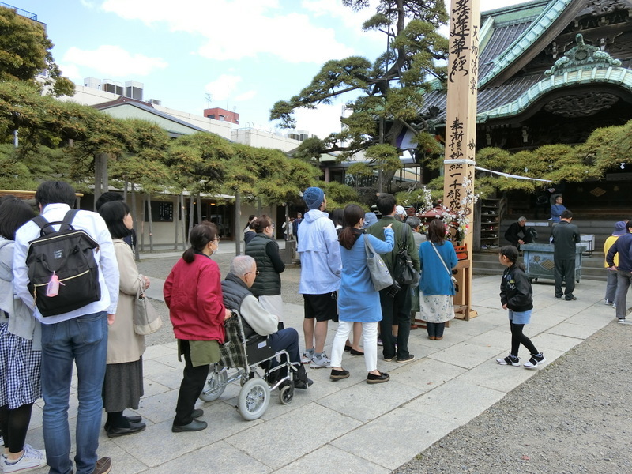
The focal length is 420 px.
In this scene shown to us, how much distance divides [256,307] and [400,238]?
201 centimetres

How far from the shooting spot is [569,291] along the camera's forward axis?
27.3ft

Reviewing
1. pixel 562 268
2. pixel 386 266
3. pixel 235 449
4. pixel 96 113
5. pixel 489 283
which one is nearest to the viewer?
pixel 235 449

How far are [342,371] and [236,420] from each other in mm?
1227

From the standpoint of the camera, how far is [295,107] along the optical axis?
502 inches

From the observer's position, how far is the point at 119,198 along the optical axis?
3.29 m

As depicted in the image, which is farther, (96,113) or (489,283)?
(489,283)

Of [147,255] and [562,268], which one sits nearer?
[562,268]

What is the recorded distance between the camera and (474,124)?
678cm

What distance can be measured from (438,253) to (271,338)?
2.83 metres

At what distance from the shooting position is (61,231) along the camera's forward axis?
237 cm

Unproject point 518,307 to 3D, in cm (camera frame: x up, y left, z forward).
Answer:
(-74, -212, 439)

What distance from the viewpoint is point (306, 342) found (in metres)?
4.69

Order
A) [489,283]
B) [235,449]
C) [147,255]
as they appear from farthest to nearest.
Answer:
1. [147,255]
2. [489,283]
3. [235,449]

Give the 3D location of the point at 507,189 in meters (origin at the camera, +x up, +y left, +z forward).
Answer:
(1.21, -4.87, 10.66)

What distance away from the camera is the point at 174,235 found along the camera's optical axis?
76.3 feet

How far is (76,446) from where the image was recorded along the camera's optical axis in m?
2.74

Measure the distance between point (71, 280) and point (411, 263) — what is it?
3.37m

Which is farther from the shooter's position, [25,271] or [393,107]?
[393,107]

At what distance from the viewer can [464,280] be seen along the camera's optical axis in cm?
657

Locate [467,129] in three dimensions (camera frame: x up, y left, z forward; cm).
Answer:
(170, -238, 660)

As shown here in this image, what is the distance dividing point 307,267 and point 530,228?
31.9 ft

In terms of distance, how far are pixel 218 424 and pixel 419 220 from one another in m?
4.51
